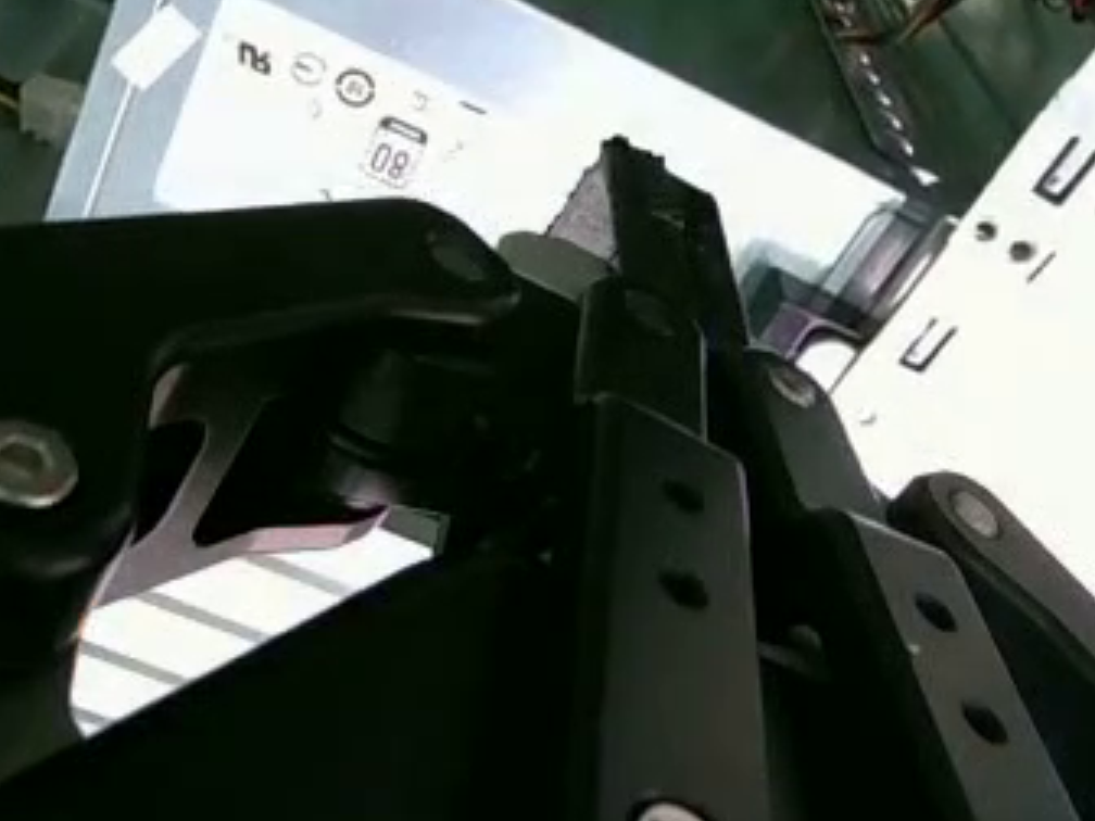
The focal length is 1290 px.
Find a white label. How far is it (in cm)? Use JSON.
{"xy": [298, 115], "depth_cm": 21.9}
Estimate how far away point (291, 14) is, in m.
0.21
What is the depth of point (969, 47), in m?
0.27
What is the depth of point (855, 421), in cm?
23.0
